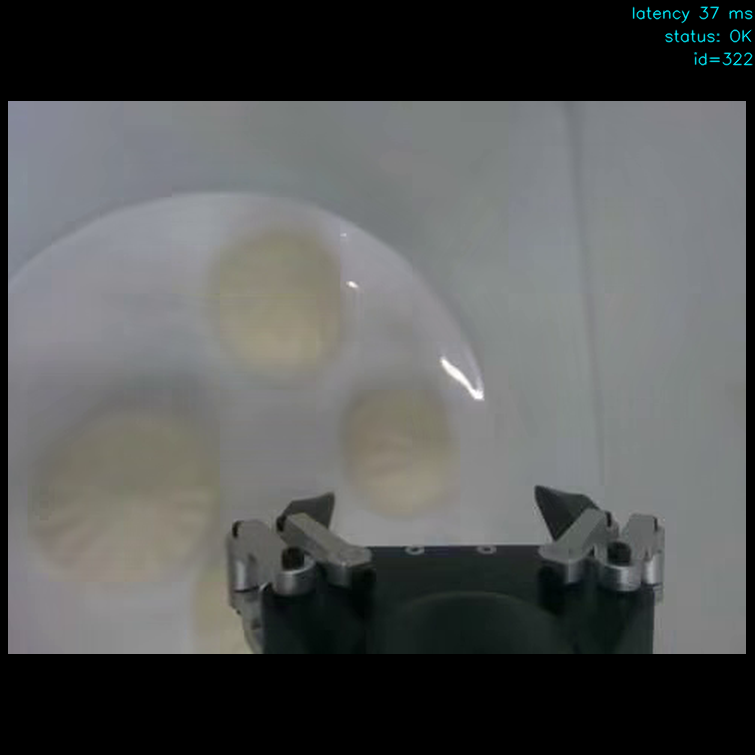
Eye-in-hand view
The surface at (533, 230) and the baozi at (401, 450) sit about 254 mm from each other.
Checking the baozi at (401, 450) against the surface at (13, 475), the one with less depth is the surface at (13, 475).
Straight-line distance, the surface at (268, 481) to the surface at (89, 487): 90 mm.
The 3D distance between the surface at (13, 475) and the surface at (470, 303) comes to 312 mm.
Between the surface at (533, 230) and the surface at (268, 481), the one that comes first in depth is the surface at (268, 481).
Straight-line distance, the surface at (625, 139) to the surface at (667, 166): 59 mm.
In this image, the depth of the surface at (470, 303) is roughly 402 mm.
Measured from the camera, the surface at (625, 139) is 467 mm away.
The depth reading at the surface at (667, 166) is 429 mm.
